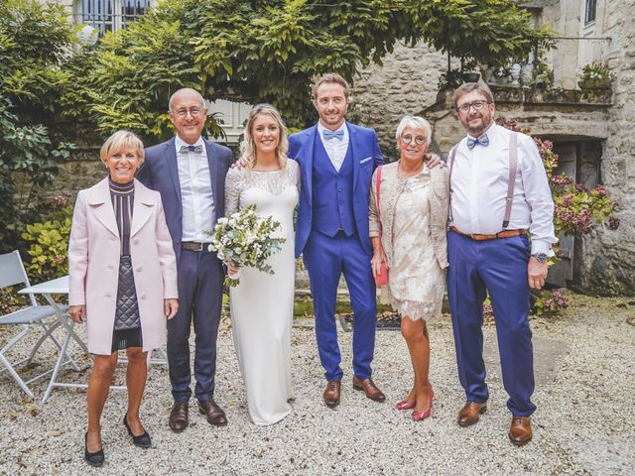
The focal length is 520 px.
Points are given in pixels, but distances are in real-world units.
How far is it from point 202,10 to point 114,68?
1555mm

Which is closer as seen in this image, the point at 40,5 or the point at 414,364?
the point at 414,364

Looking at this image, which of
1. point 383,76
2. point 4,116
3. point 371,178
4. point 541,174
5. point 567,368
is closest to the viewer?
point 541,174

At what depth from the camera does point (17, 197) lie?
27.4 ft

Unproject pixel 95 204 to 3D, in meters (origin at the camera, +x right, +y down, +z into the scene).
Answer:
(-1.25, -0.19, 2.92)

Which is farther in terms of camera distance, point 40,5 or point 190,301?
point 40,5

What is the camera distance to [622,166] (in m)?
7.70

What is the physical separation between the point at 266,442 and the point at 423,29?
653 cm

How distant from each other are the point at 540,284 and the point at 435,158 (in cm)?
105

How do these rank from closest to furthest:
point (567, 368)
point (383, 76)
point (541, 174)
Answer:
point (541, 174), point (567, 368), point (383, 76)

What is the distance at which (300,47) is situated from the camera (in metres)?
7.33

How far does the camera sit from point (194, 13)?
752 cm

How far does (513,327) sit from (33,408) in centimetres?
344

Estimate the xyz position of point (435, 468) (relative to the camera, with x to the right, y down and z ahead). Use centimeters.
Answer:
(67, 132, 296)

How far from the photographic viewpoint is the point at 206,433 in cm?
337

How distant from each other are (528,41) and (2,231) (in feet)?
27.1

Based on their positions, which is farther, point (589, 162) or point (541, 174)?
point (589, 162)

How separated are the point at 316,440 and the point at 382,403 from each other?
709mm

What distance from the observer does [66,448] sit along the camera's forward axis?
10.5 feet

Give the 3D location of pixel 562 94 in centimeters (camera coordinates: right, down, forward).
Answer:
(383, -225, 811)

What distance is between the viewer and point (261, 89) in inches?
303

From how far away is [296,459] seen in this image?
3078mm

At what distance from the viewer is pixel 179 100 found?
3.31 metres
